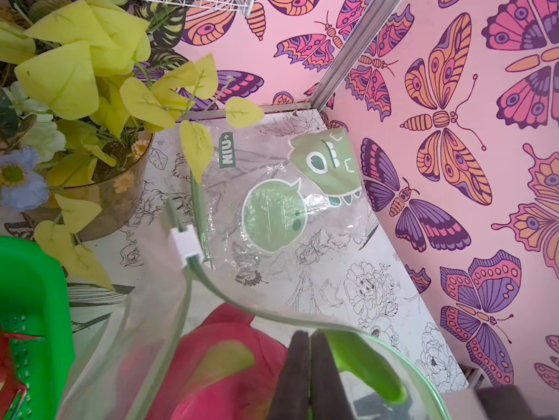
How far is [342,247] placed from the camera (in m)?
0.602

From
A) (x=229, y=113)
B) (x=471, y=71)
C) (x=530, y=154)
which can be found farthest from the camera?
(x=471, y=71)

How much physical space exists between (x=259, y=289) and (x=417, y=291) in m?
0.383

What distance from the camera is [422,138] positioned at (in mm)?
573

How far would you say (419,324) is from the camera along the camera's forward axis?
0.599 meters

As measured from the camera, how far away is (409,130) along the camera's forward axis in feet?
1.952

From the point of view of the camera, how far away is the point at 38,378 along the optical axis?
1.162 feet

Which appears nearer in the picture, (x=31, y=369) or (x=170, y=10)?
(x=170, y=10)

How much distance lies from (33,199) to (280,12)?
0.445 metres

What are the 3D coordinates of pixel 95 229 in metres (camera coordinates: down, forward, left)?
(0.022, 0.409, 0.241)

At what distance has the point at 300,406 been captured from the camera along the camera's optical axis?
6.6 cm

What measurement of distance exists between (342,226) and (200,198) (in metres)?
0.320

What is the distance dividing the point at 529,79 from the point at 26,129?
0.653 meters

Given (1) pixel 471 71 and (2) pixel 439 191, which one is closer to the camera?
(1) pixel 471 71

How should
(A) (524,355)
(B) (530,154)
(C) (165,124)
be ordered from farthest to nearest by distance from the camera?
(A) (524,355) > (B) (530,154) > (C) (165,124)

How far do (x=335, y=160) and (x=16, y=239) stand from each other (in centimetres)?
42.9

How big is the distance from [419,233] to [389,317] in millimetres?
198

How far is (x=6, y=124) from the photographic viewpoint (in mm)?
269

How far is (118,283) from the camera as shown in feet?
1.394

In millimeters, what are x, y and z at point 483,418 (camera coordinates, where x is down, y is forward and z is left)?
(106, 149, -111)

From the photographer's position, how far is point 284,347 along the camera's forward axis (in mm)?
108

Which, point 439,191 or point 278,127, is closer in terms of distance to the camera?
point 439,191

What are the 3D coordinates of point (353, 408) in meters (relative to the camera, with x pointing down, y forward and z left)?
(0.044, 0.068, -0.018)
